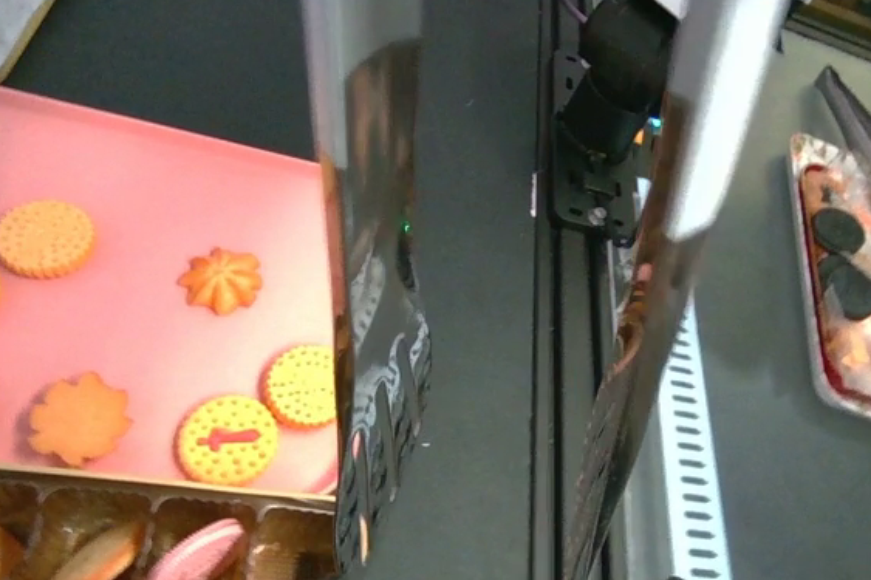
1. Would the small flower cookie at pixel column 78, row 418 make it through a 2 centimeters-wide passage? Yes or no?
No.
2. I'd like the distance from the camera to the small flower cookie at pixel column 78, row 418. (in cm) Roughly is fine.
The depth of the small flower cookie at pixel column 78, row 418 is 32 centimeters.
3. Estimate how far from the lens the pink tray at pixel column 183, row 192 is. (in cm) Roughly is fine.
From where the picture was taken, the pink tray at pixel column 183, row 192 is about 42 centimeters away.
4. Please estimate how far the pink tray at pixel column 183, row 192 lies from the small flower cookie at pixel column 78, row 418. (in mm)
From the pink tray at pixel column 183, row 192 to the small flower cookie at pixel column 78, row 418 it is 152 millimeters.
